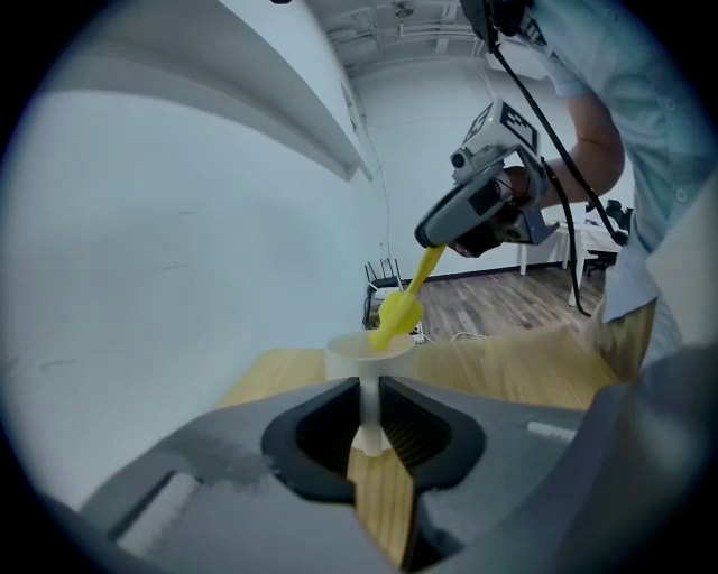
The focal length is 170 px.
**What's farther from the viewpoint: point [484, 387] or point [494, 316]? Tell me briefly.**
Point [494, 316], by depth.

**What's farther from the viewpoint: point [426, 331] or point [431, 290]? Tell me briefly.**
Point [431, 290], by depth.

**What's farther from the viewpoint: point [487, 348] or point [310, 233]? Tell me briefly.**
Point [310, 233], by depth.

